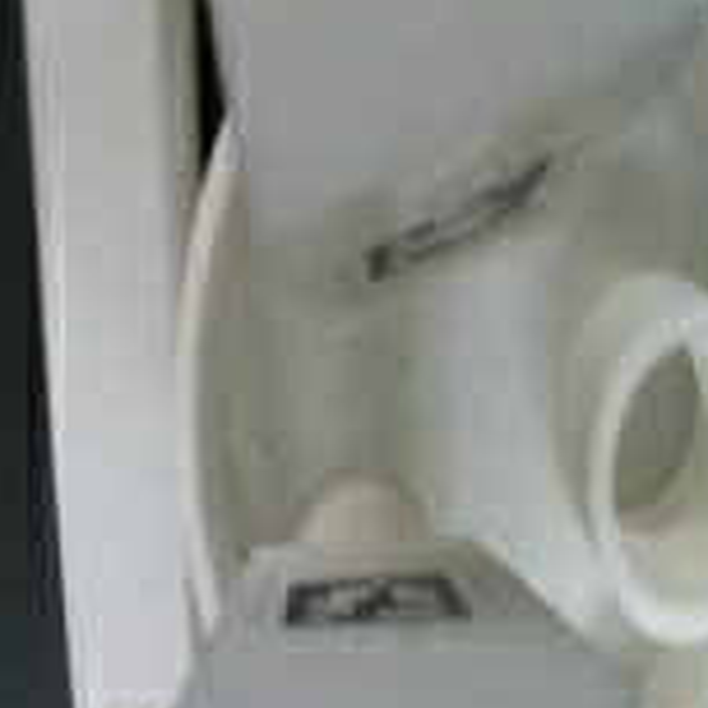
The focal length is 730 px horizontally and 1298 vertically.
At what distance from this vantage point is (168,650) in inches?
4.97

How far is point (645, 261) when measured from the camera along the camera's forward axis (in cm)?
14.1

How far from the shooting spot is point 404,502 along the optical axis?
0.465 feet

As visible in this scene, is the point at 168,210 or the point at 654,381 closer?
the point at 168,210

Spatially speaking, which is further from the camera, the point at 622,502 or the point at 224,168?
the point at 622,502

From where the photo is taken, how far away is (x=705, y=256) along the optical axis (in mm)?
139

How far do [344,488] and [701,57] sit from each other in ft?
0.246

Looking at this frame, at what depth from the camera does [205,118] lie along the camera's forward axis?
0.451ft

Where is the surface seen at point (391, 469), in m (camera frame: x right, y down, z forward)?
(0.007, 0.013, 0.144)

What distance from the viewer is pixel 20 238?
0.146 meters

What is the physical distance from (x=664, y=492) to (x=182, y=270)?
0.095 m

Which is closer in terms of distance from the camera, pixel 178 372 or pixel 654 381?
pixel 178 372

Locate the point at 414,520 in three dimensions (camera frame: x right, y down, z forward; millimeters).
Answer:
(12, 18, 141)

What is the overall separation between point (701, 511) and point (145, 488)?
0.102 metres

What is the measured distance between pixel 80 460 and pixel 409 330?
6.1cm

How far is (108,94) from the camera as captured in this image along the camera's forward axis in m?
0.118

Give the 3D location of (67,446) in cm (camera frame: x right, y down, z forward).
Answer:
(-4.8, 0.9, 12.2)

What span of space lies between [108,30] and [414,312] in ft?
0.202

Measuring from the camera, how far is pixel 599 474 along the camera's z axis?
0.127 meters

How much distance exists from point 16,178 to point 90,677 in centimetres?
5.9

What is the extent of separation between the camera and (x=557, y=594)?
5.78 inches
